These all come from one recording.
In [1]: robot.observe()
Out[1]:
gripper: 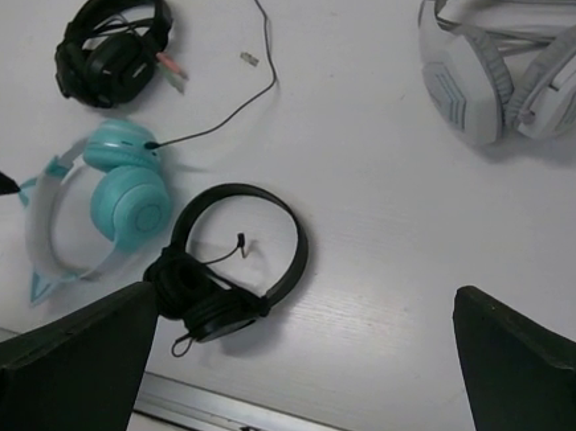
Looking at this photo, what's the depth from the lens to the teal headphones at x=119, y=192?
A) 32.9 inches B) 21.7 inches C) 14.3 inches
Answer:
B)
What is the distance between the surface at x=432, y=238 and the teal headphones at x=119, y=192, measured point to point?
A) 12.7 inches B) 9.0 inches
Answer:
A)
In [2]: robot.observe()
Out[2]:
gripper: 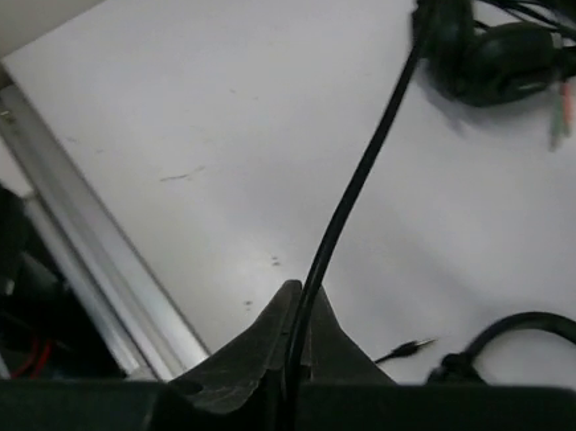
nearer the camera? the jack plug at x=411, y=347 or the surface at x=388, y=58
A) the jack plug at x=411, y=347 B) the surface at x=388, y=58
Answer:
A)
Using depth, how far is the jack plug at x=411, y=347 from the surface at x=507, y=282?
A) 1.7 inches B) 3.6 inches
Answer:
B)
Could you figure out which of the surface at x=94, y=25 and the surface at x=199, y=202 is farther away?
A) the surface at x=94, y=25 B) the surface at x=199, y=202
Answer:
A)
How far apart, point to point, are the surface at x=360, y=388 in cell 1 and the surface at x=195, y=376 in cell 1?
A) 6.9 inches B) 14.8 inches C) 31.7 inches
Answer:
A)
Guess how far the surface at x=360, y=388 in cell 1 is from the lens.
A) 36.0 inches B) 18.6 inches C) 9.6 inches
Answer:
B)
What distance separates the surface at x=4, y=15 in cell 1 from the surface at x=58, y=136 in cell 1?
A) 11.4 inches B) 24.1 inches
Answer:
A)
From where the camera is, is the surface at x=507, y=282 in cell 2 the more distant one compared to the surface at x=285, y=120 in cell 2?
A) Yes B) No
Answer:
B)
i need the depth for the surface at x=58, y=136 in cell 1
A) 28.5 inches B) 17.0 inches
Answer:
A)
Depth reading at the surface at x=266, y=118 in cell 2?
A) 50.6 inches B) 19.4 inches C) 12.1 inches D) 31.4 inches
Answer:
B)
